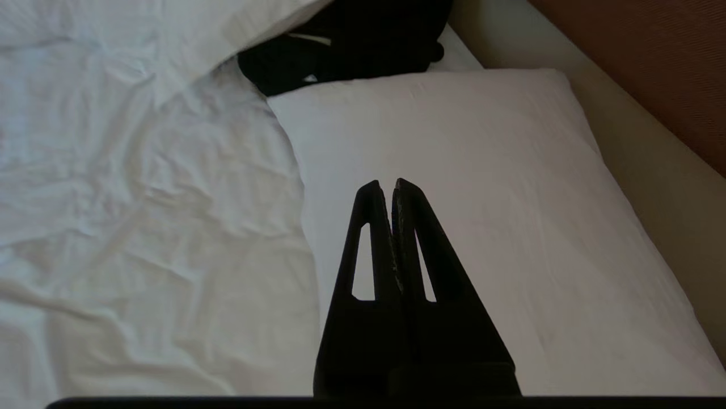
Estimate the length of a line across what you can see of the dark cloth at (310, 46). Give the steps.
Real size ~ 39.6 cm
Edges: (238, 58), (444, 25)
Size in the image = sqrt((444 - 238)**2 + (58 - 25)**2) = 209 px
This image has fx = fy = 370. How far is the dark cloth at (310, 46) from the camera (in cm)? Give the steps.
Depth = focal length * real size / size in the image = 370 * 39.6 / 209 = 70.1 cm
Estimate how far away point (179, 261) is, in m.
0.518
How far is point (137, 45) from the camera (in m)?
0.648
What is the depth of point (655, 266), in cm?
31.4
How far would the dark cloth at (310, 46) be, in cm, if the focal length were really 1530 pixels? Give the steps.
Depth = focal length * real size / size in the image = 1530 * 39.6 / 209 = 289.9 cm
